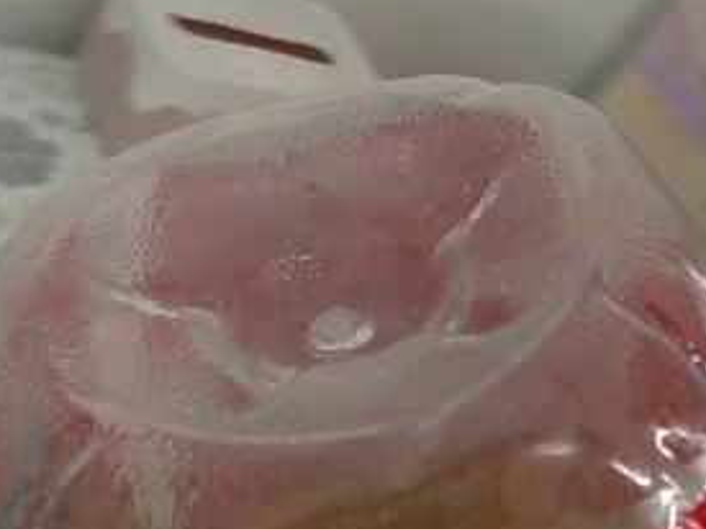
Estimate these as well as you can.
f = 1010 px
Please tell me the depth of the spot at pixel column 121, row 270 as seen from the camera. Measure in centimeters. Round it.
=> About 8 centimeters.
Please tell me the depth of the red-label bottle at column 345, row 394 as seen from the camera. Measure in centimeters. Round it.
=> About 7 centimeters.
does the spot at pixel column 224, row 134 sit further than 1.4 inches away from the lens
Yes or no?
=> Yes.
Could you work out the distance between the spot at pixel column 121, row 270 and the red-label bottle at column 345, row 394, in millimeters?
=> About 20 millimeters.
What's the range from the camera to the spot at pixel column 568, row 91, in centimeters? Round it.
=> About 102 centimeters.
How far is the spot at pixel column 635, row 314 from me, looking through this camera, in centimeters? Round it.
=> About 7 centimeters.
